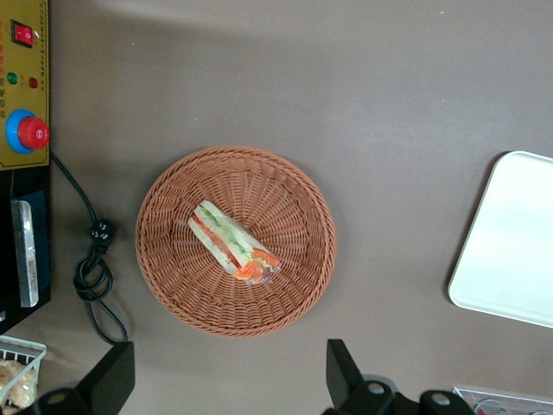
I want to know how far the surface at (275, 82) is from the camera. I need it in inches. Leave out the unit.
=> 19.7
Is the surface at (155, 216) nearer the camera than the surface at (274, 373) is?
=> yes
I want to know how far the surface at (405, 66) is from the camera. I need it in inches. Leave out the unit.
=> 19.5
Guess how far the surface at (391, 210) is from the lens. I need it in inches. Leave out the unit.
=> 21.0
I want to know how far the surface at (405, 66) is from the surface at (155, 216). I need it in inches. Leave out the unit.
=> 17.0
